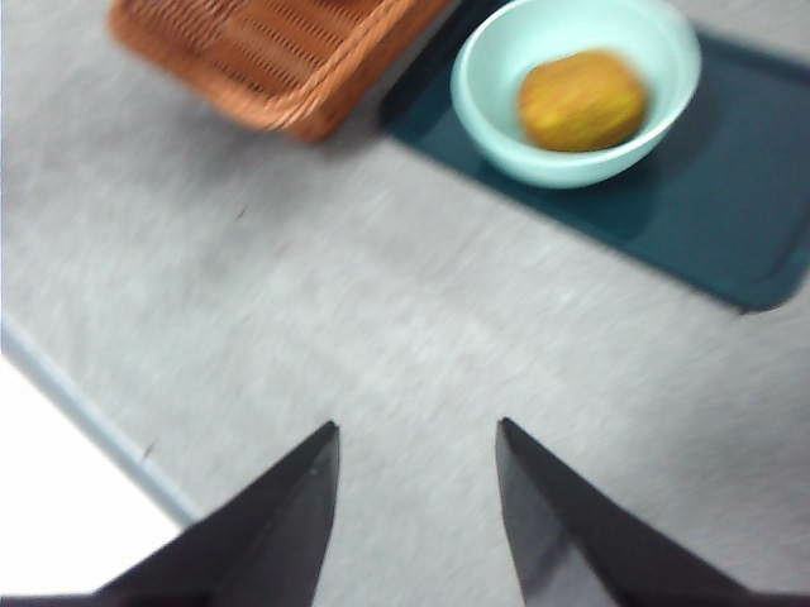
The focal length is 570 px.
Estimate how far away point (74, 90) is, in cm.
46.4
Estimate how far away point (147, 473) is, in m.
0.326
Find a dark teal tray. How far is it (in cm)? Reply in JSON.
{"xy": [713, 209], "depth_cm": 31.7}
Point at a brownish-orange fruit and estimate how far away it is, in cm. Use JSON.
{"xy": [584, 100], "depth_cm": 30.7}
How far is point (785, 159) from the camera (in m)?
0.319
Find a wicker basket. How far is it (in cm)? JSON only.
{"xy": [280, 63], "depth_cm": 41.6}
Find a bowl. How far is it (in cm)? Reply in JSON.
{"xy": [529, 32], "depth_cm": 34.0}
